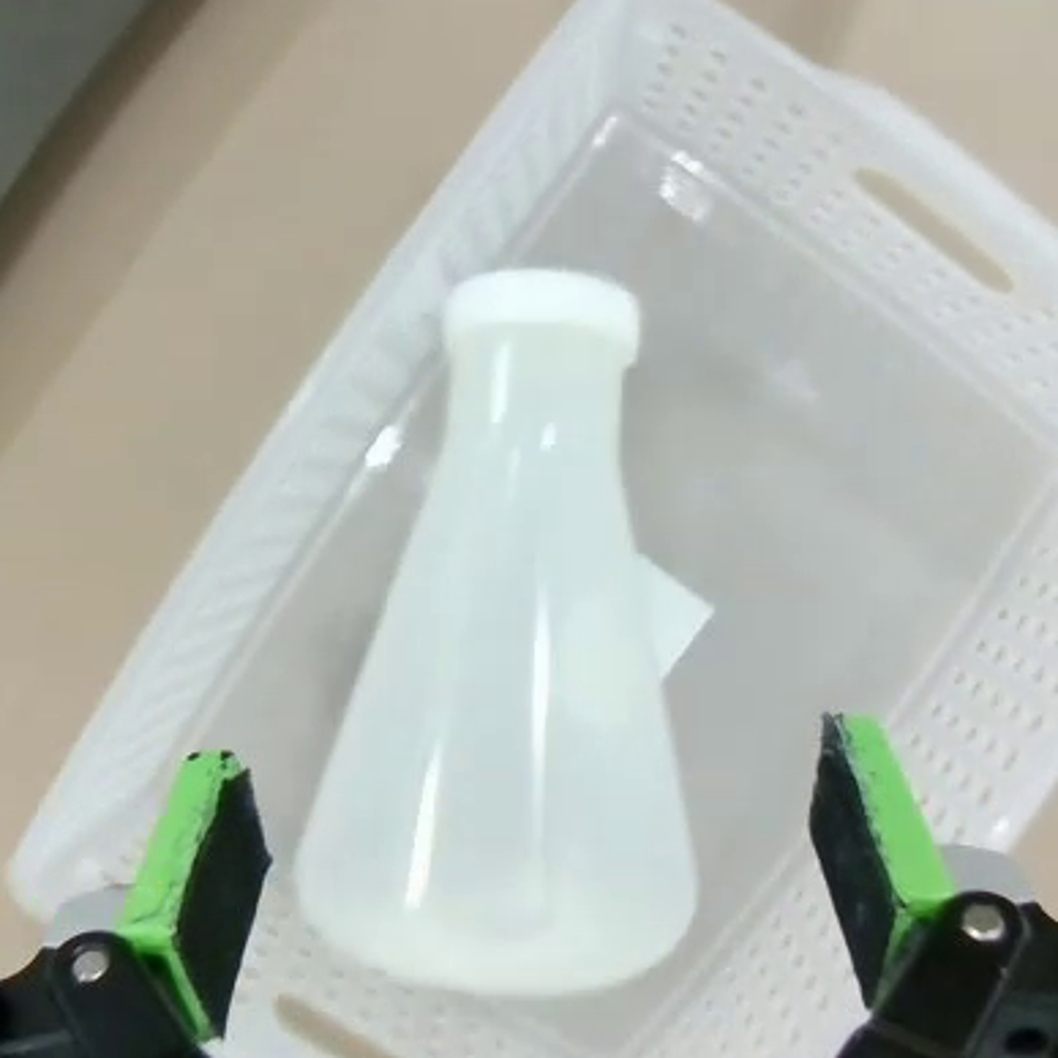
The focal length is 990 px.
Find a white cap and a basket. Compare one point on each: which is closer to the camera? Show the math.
White cap: pixel (508, 298), depth ≈ 23.6 cm
Basket: pixel (933, 484), depth ≈ 29.2 cm
Depths: 23.6 < 29.2
Closer to the camera: white cap
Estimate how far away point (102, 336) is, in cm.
29.2
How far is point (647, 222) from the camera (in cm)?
28.6
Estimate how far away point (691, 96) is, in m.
0.25
